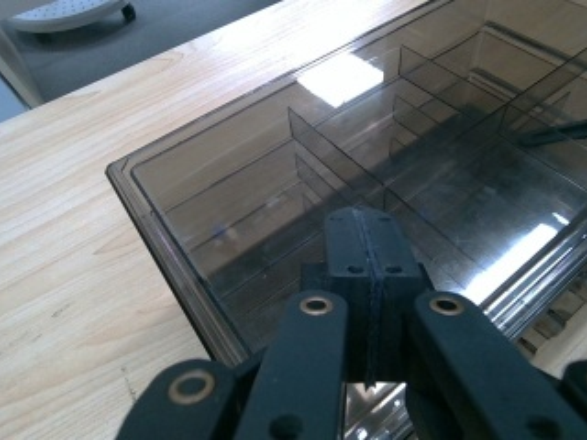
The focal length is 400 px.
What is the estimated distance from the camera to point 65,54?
1.47 metres

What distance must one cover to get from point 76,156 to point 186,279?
24.1 cm

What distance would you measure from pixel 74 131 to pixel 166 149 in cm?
21.1

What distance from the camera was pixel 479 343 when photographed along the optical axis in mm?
59

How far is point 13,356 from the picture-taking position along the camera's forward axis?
0.22m

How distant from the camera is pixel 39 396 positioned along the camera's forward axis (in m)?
0.21

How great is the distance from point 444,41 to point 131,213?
0.20 m

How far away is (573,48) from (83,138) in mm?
334

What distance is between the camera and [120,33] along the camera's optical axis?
150.5cm

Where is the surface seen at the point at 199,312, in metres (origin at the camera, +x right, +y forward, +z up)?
(-0.022, 0.095, -0.022)

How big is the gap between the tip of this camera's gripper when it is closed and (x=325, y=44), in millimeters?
295

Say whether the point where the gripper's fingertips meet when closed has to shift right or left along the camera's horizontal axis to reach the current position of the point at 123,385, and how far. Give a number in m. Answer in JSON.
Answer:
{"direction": "left", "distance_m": 0.102}

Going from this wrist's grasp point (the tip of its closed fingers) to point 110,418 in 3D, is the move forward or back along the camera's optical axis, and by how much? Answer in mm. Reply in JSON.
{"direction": "forward", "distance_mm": 85}

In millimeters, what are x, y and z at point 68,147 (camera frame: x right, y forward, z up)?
(-173, 316, 56)

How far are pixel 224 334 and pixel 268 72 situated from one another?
11.66 inches

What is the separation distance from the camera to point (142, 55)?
1404mm

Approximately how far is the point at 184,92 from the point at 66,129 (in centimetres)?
9.7

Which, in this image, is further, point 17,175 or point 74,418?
point 17,175

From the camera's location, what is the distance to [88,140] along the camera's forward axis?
12.52 inches

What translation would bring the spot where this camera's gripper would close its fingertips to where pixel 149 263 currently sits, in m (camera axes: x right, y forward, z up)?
(-0.103, 0.134, -0.019)

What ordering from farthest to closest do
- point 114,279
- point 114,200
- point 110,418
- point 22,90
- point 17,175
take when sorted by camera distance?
point 22,90
point 17,175
point 114,200
point 114,279
point 110,418

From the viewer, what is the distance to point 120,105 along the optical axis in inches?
13.34

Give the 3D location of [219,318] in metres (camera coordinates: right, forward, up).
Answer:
(-0.017, 0.092, -0.022)

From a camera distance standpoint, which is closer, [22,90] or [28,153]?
[28,153]

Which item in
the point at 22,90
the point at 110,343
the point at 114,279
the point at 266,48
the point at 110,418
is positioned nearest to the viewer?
the point at 110,418

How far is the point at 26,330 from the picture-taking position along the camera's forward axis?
230mm

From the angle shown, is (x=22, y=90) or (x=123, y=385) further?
(x=22, y=90)
